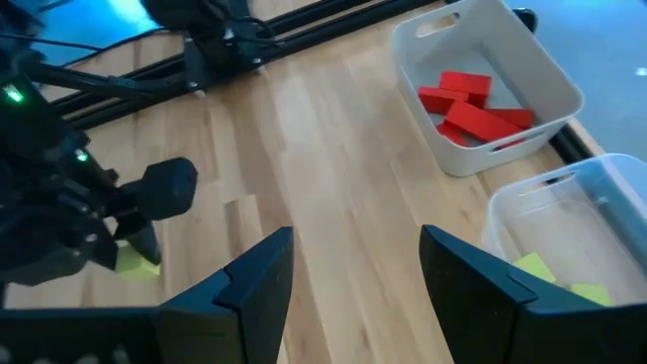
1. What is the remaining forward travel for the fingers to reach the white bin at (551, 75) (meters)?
around 0.266 meters
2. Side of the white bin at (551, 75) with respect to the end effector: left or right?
right
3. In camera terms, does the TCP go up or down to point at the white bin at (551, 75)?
up
